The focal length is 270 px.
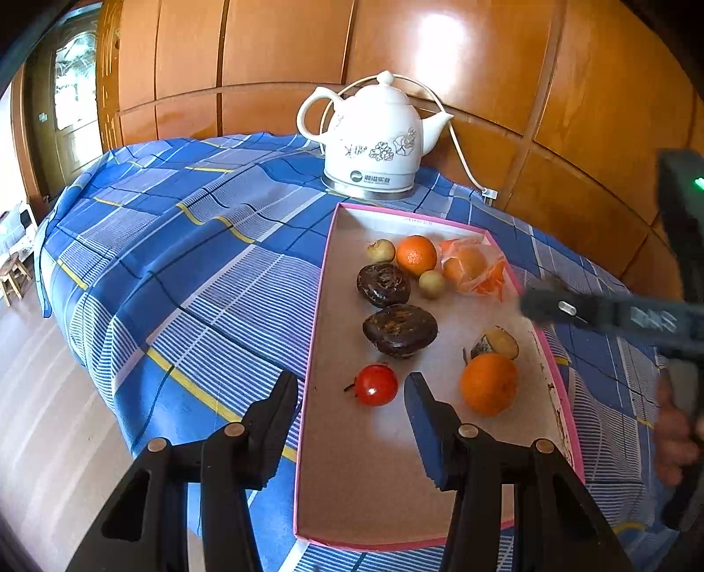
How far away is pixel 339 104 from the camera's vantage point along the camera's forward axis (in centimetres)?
31.5

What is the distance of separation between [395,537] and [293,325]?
0.161 meters

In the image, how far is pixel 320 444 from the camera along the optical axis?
0.143 m

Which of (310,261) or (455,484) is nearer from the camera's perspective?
(455,484)

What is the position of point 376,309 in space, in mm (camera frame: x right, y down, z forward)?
(22, 3, 221)

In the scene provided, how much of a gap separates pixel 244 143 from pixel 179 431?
650 mm

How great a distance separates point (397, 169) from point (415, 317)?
263 millimetres

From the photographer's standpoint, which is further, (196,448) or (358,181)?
(358,181)

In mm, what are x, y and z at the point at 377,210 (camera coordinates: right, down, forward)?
(31, -109, 291)

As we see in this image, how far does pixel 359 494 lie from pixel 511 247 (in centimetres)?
37.4

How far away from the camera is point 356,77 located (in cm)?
41.1

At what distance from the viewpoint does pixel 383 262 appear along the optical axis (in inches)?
8.95

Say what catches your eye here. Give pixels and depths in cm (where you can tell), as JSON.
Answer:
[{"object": "bagged orange", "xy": [473, 269], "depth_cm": 21.6}, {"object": "red tomato", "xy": [375, 385], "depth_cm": 15.1}, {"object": "white ceramic kettle", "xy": [374, 141], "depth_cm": 31.2}, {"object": "pink-rimmed tray", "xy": [313, 352]}, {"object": "cut pale fruit", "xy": [497, 343], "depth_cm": 17.7}]

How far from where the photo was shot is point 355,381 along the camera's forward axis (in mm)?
160

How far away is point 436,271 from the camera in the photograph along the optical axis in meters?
0.230

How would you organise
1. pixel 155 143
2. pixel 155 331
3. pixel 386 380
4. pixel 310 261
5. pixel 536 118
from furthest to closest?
pixel 155 143 → pixel 536 118 → pixel 310 261 → pixel 155 331 → pixel 386 380

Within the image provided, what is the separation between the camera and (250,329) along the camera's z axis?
193 millimetres

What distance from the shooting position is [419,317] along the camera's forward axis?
17.9 centimetres
